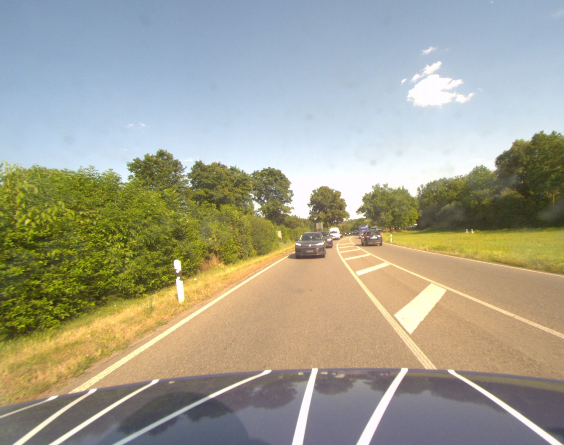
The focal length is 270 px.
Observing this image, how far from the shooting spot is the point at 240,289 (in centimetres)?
837

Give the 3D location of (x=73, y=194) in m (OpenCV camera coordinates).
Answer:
(-5.25, -0.69, 7.60)

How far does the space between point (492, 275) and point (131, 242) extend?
10895 mm

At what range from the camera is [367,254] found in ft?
56.8

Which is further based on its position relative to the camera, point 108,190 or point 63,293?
point 108,190

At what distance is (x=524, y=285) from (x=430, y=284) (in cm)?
239

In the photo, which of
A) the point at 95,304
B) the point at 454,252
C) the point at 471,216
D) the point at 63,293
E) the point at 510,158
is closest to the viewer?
the point at 63,293

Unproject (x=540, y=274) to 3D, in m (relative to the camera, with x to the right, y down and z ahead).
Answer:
(8.43, 1.69, 7.56)

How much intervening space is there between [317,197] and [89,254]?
6813 cm

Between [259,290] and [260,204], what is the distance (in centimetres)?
5720

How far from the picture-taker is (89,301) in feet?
21.9

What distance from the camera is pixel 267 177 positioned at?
63.0 meters

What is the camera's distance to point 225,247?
49.6ft

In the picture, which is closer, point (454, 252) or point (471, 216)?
point (454, 252)

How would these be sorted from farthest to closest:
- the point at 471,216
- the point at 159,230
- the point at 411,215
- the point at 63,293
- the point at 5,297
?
the point at 411,215, the point at 471,216, the point at 159,230, the point at 63,293, the point at 5,297

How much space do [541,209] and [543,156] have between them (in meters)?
13.5

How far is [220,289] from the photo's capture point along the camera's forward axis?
27.1 feet

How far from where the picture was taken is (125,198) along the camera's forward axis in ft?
24.7

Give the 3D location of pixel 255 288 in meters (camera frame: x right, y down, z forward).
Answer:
(-0.79, 2.10, 8.45)

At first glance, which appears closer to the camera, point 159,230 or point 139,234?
point 139,234

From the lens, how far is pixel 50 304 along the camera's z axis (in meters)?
5.54

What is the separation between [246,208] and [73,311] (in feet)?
173

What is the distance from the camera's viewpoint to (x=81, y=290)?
647 cm
